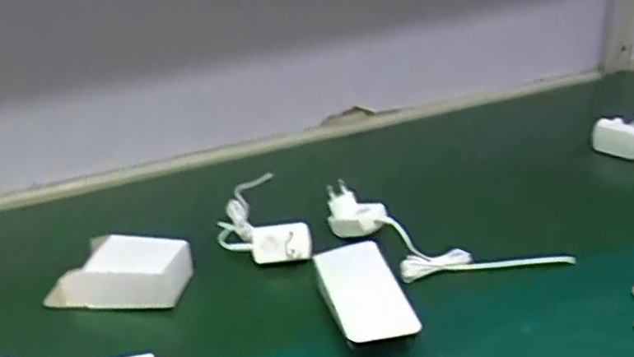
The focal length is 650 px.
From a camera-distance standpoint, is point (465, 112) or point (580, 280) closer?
point (580, 280)

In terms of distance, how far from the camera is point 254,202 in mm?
851

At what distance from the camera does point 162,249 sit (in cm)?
68.8

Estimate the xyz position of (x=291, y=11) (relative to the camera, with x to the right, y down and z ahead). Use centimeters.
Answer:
(-2.8, -18.9, 73.3)

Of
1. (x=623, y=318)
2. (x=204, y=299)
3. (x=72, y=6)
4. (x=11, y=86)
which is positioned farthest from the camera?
(x=11, y=86)

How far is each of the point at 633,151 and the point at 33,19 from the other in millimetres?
865

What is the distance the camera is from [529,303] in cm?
62.9

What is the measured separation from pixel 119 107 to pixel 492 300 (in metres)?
0.65

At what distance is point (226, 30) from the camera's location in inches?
32.72

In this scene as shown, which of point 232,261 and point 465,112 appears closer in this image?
point 232,261

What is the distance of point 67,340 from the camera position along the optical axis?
642 millimetres

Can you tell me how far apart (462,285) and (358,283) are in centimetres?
12.5

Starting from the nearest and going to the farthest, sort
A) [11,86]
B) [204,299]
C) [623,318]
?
[623,318] → [204,299] → [11,86]

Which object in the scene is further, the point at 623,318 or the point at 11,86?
the point at 11,86

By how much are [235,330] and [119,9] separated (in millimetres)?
490

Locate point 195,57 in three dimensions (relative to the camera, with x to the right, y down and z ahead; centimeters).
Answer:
(-16.9, -16.8, 90.3)

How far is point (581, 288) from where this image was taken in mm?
643

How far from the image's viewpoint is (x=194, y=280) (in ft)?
2.25

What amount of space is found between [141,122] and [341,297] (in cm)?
58.1

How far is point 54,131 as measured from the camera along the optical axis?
1053 millimetres

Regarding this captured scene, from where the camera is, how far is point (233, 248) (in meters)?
0.72

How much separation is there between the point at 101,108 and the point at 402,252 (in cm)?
57.7

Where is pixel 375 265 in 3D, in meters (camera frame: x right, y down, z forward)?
(0.057, 0.083, 0.623)
